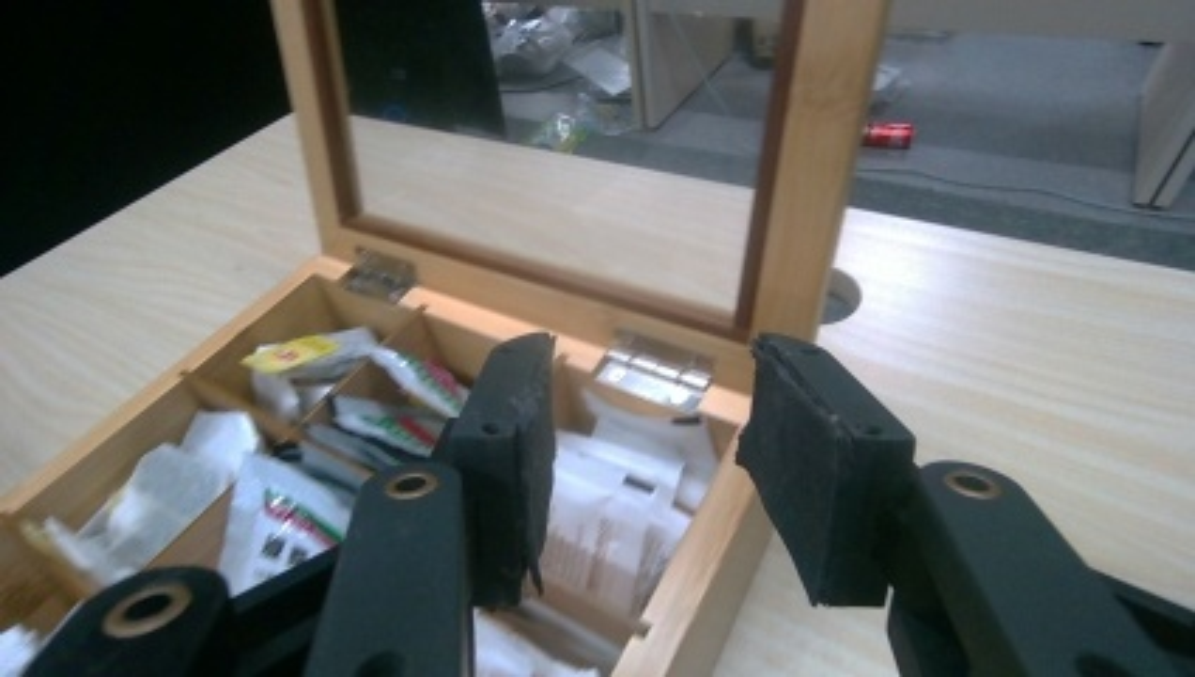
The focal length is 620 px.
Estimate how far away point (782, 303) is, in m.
0.182
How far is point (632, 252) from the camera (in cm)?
21.4
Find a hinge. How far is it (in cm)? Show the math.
Position in the image: (660, 373)
Opposite edges: (608, 355), (709, 389)
Size in pixels = sqrt((709 - 608)**2 + (389 - 355)**2) = 107 px
Real size ~ 3.9 cm
Distance = focal length * real size / size in pixels = 620 * 3.9 / 107 = 22.6 cm
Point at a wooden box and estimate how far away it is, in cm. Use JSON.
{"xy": [565, 255], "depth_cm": 23.0}
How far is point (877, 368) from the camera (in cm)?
29.2
